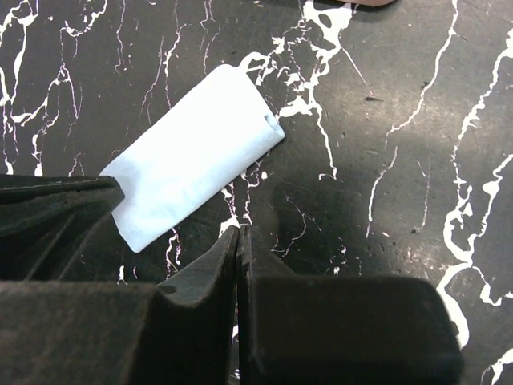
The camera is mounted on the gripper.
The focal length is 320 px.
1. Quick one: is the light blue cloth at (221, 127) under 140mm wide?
yep
